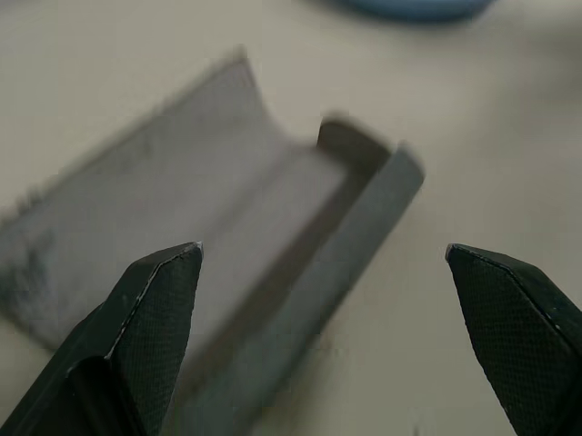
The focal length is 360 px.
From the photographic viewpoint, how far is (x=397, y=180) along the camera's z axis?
151 mm

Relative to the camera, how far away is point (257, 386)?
0.108 m

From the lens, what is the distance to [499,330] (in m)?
0.078

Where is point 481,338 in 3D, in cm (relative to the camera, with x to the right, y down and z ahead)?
(4.6, 2.9, 8.5)

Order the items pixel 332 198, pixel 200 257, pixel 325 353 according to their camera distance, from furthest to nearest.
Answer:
pixel 332 198, pixel 325 353, pixel 200 257

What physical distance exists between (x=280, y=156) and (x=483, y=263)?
124mm

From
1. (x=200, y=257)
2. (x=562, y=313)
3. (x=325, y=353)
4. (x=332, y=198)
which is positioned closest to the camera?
(x=562, y=313)

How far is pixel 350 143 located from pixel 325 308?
3.47 inches

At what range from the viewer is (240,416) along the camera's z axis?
10.5 centimetres

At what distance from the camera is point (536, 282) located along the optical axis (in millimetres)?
72

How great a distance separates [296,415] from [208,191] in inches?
4.19

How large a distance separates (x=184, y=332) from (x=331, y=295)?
57 millimetres

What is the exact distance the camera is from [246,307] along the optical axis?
0.145m

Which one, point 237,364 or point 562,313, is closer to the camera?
point 562,313

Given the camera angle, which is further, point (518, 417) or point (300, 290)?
point (300, 290)

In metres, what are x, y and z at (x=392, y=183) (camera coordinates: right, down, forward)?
(0.042, -0.015, 0.150)

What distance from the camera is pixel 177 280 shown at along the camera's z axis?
84 mm

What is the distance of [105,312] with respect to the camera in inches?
2.50

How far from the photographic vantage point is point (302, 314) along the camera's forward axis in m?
0.119

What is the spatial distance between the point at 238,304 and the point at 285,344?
0.037 m

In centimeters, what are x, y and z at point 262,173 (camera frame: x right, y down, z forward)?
(-1.5, -2.3, 18.4)

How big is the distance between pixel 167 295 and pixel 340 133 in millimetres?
128

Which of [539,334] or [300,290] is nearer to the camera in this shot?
[539,334]
